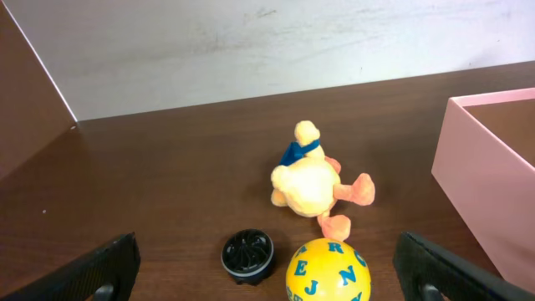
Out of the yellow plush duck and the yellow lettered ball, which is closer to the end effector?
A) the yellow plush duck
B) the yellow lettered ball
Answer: B
